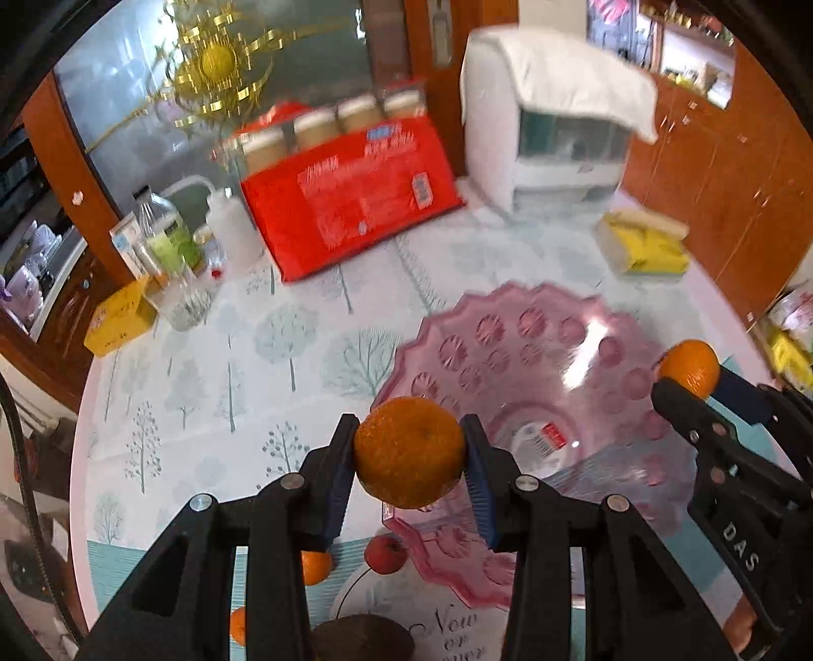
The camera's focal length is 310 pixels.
the location of the small red fruit at x=385, y=554 relative to the mandarin at x=407, y=446, in camera left/right, up/down, forward/back: 2 cm to the left, 13 cm down and 10 cm forward
Vertical direction in the photo, the mandarin at x=407, y=446 to the white appliance at x=554, y=109: up.
Moving the pink scalloped plastic bowl at x=554, y=372 over to the mandarin at x=407, y=446 requires a horizontal shift in the frame to the left.
Since the mandarin at x=407, y=446 won't move, the white appliance at x=554, y=109 must go to the left in the image to meet it.
